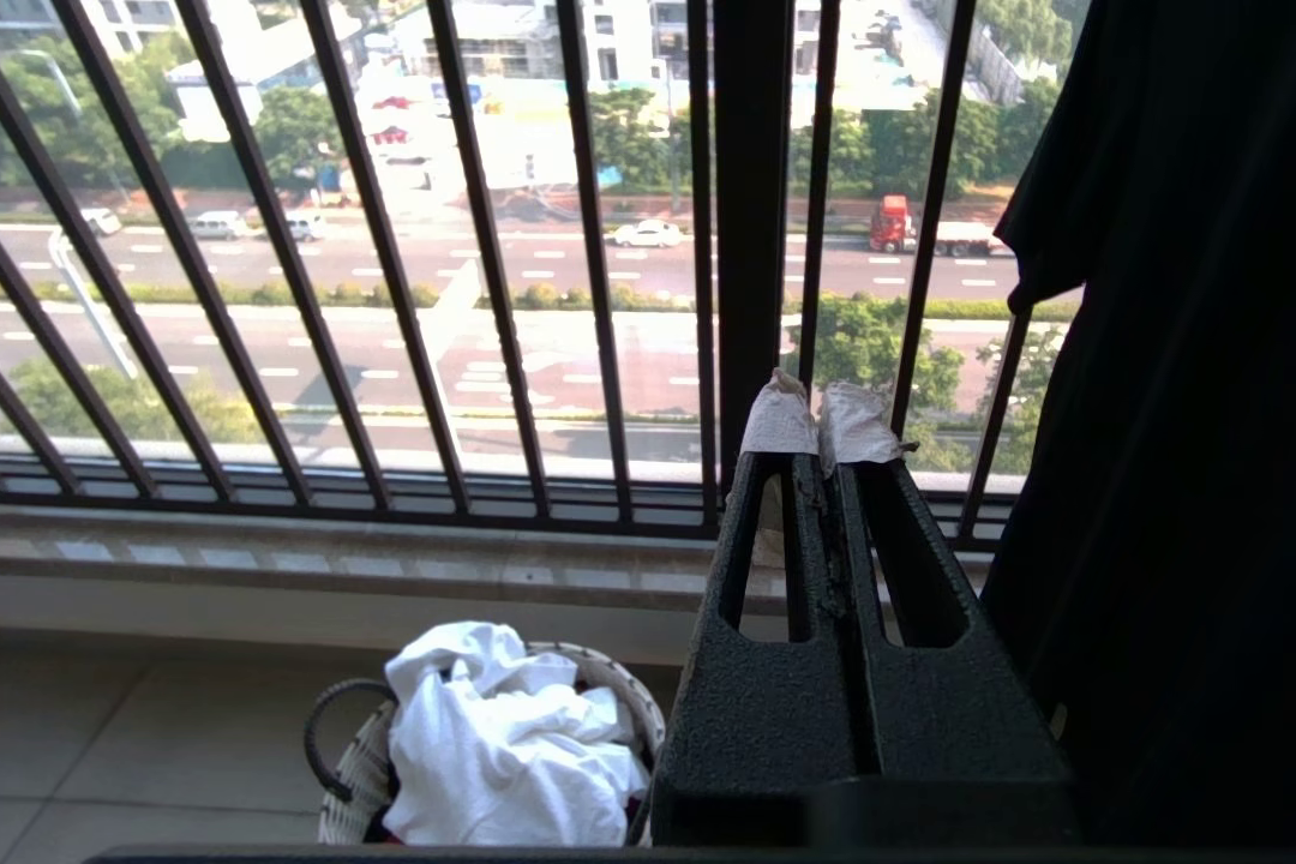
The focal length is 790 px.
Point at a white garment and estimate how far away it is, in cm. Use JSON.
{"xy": [519, 766], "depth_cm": 83.1}
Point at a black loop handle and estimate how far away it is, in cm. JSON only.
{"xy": [369, 685], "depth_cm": 94.4}
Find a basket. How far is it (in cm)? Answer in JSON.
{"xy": [358, 796], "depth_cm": 91.7}
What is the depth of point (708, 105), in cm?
83.6
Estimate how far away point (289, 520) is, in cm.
126.5
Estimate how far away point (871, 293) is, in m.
0.988
